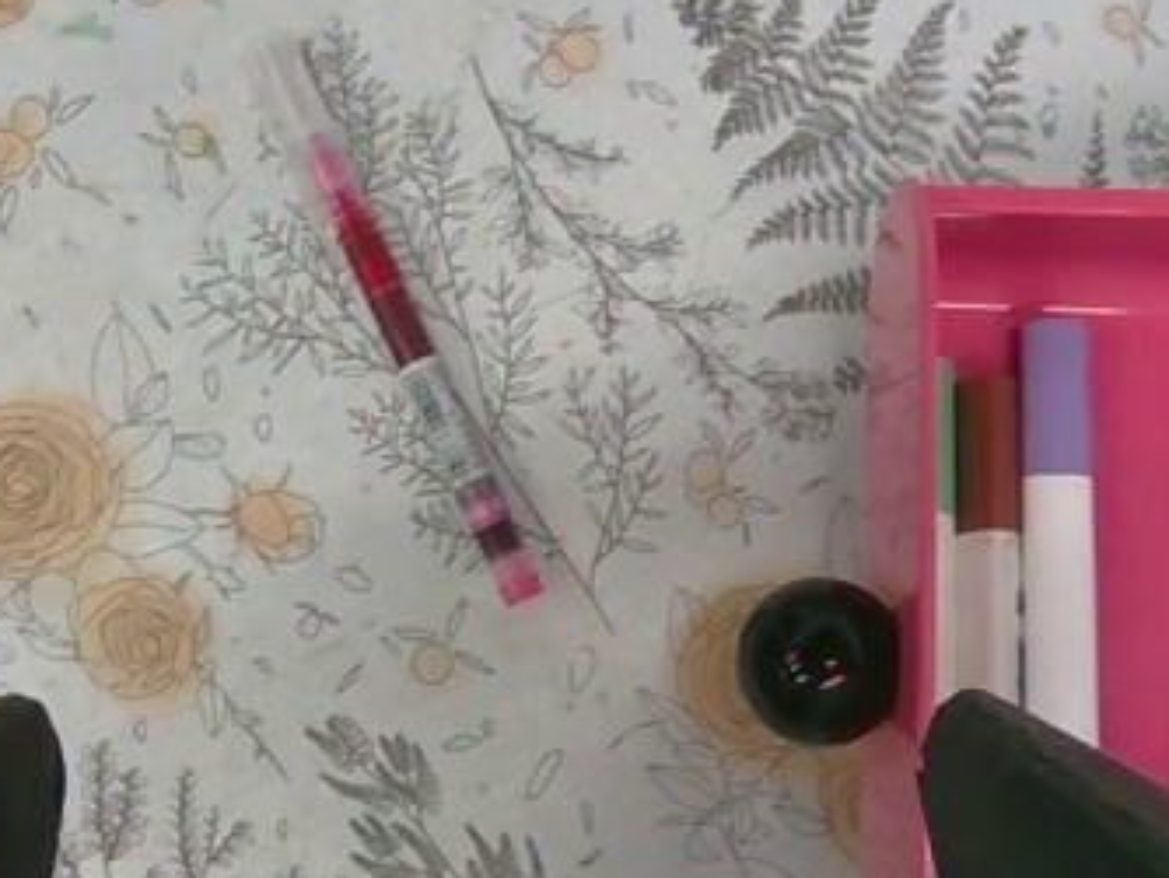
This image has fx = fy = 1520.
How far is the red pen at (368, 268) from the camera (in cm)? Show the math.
Physical size ≈ 14.1 cm
Edges: (268, 42), (519, 605)
Size in pixels = √((519 − 268)² + (605 − 42)²) = 616 px
Depth = focal length × physical size / size in pixels = 1520 × 14.1 / 616 = 34.8 cm
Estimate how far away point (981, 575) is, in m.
0.283
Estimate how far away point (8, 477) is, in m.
0.333
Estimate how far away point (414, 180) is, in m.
0.352
